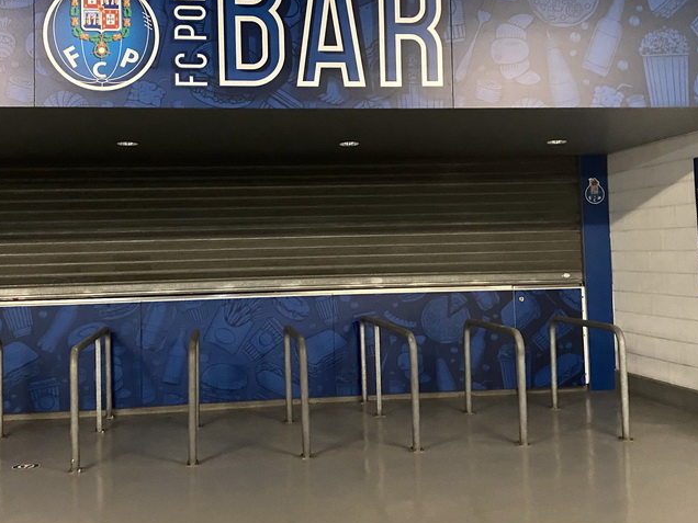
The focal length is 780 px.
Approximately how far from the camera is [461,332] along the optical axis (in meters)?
6.23

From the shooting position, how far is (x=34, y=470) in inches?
167

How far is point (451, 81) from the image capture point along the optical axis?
425 centimetres

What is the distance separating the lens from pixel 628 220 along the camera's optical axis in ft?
20.2

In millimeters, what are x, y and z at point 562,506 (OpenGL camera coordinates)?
(939, -1074, -3557)

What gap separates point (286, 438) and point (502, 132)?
239 centimetres

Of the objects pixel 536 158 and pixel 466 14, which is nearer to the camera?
pixel 466 14

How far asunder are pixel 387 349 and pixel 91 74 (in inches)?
125

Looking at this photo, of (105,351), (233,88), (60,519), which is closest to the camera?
(60,519)

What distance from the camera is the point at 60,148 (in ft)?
17.0

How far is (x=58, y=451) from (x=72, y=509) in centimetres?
118

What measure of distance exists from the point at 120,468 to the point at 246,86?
2.16 m

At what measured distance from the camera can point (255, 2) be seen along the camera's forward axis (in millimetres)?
4055

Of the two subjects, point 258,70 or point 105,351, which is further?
point 105,351

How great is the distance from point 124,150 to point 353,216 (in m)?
1.84

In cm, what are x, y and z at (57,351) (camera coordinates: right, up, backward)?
(-213, -65, -571)

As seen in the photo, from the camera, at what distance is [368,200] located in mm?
6188

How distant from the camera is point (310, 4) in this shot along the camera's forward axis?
410cm

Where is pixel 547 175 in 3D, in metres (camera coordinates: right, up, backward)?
(1.61, 0.70, -6.38)

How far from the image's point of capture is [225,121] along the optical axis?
14.3 feet

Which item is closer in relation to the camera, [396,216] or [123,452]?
[123,452]

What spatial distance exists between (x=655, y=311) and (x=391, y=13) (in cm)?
310

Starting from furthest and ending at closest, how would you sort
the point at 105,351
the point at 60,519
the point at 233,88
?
the point at 105,351 > the point at 233,88 > the point at 60,519
